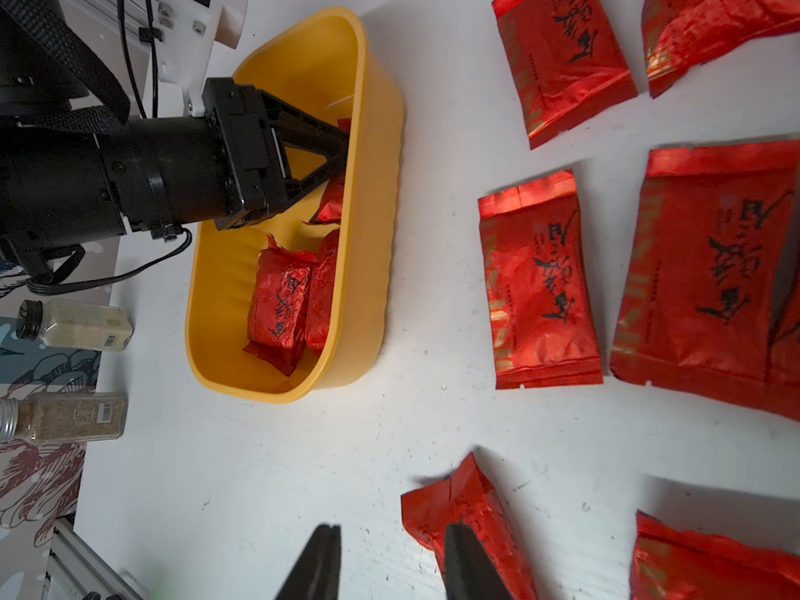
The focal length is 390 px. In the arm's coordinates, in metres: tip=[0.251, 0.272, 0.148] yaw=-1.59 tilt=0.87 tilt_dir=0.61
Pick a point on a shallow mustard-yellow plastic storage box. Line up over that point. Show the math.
Shallow mustard-yellow plastic storage box: pixel (318, 69)
Spot straight below the gripper: (538, 471)
Offset right in the picture ≈ -0.131 m
Offset up in the picture ≈ 0.266 m
Picture right, in the arm's axes = (cos(yaw), sin(yaw)) = (cos(-1.59), sin(-1.59)) = (-0.019, -1.000)
Picture up, in the arm's axes = (-sin(yaw), cos(yaw)) = (1.000, -0.019)
Move = offset right × picture right + offset up × picture up = -0.131 × (-0.019, -1.000) + 0.266 × (1.000, -0.019) = (0.268, 0.126) m
Goal = tip + move = (0.251, 0.272) + (0.268, 0.126) = (0.519, 0.398) m
Distance to move = √(0.268² + 0.126²) = 0.296 m
Lined up before the move (within 0.02 m)? 0.296 ≥ 0.02, so no
